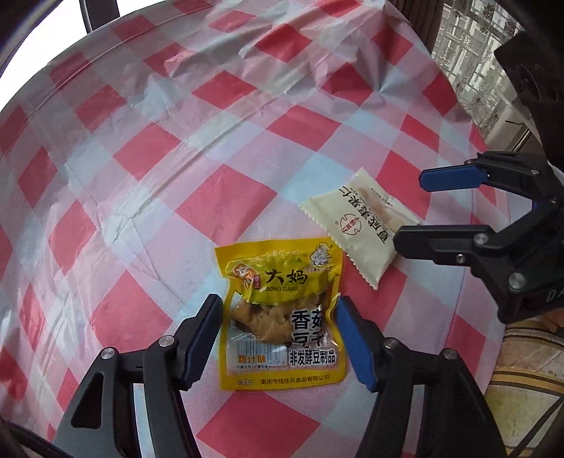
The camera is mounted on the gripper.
From where the camera stands, is the spot at (160, 194) or the yellow packet seen at (282, 310) closer?
yellow packet seen at (282, 310)
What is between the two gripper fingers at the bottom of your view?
It is a small, partly see-through food packet with yellow edges.
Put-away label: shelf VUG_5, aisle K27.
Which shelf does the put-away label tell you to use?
The label says to use shelf VUG_5.
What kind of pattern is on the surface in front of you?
The surface has a red and white checked pattern.
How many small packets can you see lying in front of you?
There are two small packets.
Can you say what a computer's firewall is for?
Blocking unwanted network traffic.
